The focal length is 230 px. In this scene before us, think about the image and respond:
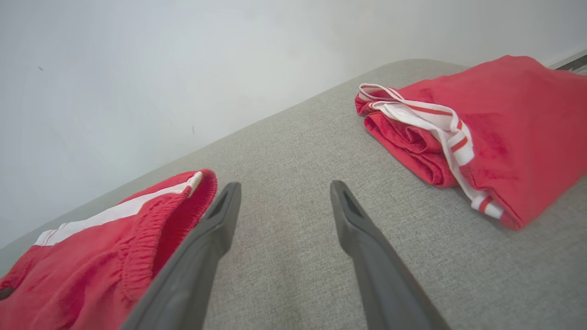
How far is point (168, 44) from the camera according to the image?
0.463 meters

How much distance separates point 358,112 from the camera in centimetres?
27.8

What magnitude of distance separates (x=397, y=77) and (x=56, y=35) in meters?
0.648

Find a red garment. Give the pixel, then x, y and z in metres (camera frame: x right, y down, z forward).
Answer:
(495, 133), at (0.139, -0.034, 0.150)

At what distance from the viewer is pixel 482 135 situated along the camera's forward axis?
0.153 meters

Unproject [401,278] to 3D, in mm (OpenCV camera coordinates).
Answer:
(30, 27, 61)

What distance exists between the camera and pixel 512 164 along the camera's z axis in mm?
132

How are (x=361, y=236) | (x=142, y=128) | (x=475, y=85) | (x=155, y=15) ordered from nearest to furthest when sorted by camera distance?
(x=361, y=236), (x=475, y=85), (x=155, y=15), (x=142, y=128)

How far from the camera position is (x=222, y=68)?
0.505m

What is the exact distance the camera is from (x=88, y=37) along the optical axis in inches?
16.81

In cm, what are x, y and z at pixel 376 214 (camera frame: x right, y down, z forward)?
(6.2, 2.4, 16.6)

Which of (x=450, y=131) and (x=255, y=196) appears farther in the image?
(x=255, y=196)

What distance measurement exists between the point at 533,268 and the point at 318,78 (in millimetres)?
538

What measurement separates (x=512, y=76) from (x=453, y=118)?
9.8 centimetres

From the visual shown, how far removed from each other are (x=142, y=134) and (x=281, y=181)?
486 mm

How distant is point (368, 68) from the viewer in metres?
0.560

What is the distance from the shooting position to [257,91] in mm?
543

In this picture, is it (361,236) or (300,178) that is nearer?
(361,236)
